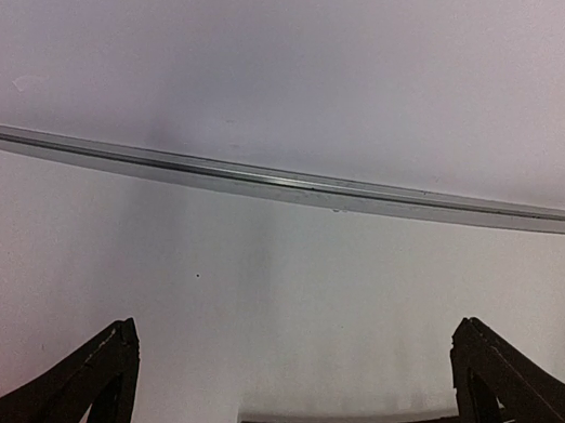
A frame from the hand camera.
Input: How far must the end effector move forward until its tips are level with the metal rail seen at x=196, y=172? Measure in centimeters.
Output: ~25.9 cm
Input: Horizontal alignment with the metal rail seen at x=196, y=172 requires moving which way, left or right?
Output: Left
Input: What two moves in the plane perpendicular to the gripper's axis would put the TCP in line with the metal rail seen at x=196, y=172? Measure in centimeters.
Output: 10.1 cm to the left and 8.0 cm down
